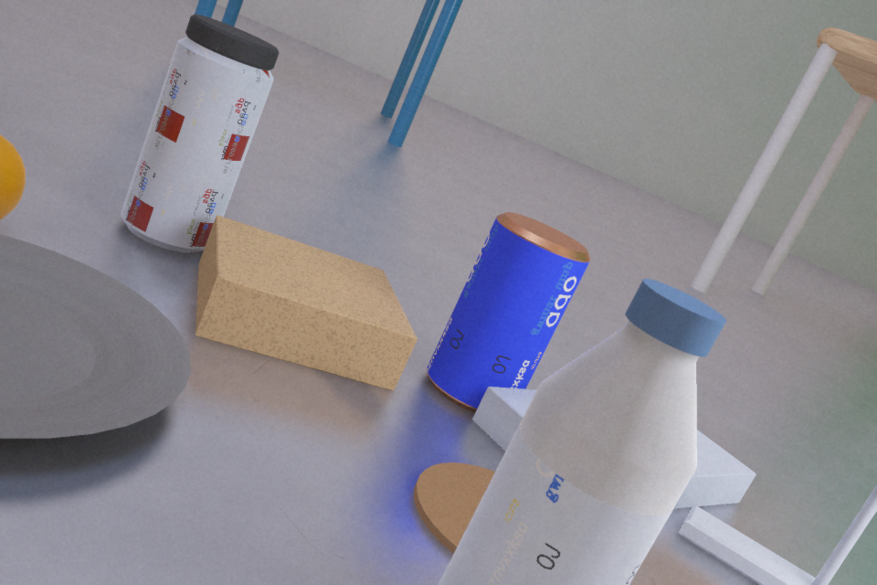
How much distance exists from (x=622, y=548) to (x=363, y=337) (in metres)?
0.260

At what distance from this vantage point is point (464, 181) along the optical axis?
1.470 m

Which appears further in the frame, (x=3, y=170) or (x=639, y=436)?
(x=3, y=170)

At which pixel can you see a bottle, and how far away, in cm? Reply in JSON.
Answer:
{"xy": [596, 455], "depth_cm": 26.9}

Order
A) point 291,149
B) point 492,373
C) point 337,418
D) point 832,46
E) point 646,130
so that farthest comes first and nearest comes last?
point 646,130 → point 832,46 → point 291,149 → point 492,373 → point 337,418

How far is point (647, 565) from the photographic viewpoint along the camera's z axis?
18.00 inches

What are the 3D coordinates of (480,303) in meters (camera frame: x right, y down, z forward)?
(0.027, 0.007, 0.534)

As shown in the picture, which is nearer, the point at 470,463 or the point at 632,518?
the point at 632,518

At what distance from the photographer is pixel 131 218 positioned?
58.2 centimetres

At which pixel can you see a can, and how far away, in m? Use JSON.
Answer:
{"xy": [507, 310], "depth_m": 0.527}

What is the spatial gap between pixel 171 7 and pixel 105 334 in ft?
6.173

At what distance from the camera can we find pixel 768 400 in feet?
3.019

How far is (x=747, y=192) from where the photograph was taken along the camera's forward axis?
4.574 ft

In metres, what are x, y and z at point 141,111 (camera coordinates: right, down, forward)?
(-0.329, -0.200, 0.940)

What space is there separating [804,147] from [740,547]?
3.009 metres

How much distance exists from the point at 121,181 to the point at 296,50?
6.148ft

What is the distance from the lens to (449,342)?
0.551 m

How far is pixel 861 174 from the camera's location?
3.232 m

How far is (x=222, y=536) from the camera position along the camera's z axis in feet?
1.091
